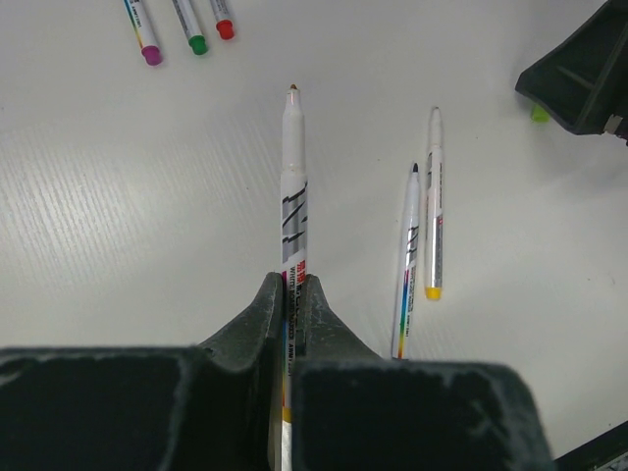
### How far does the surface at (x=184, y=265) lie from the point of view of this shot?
23 centimetres.

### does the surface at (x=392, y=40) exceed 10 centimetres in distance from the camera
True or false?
True.

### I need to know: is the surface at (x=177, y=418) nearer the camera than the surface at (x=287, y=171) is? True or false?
True.

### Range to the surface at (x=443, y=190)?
26 centimetres.

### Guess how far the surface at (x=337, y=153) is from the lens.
25 centimetres.

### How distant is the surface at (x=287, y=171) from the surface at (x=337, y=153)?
13 centimetres.

